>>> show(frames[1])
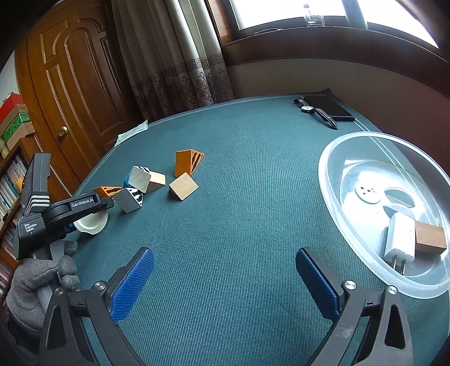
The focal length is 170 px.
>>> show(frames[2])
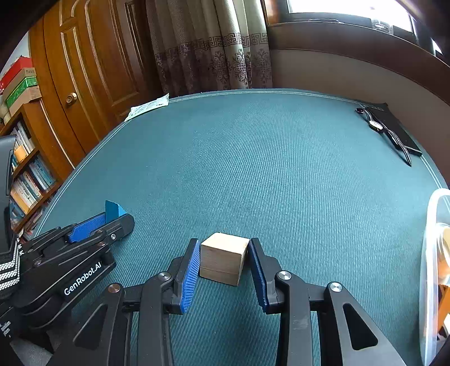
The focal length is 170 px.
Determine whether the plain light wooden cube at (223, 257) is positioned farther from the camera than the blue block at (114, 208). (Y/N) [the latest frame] N
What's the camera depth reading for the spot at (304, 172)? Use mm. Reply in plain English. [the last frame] The spot at (304, 172) has a depth from the camera of 170 mm.
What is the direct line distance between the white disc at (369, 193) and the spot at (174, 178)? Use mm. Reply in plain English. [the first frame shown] The distance separating the white disc at (369, 193) and the spot at (174, 178) is roughly 268 mm.
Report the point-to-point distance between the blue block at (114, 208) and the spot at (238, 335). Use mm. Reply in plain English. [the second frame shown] A string stretched from the blue block at (114, 208) to the spot at (238, 335) would measure 155 mm.
